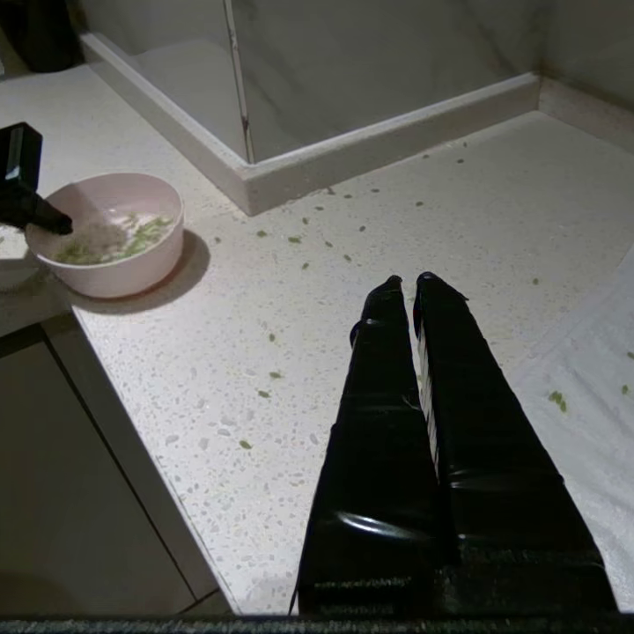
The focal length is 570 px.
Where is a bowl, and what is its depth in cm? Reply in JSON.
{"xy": [86, 252], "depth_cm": 47.9}
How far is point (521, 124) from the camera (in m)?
0.689
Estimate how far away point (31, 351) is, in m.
0.522
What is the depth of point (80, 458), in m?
0.632
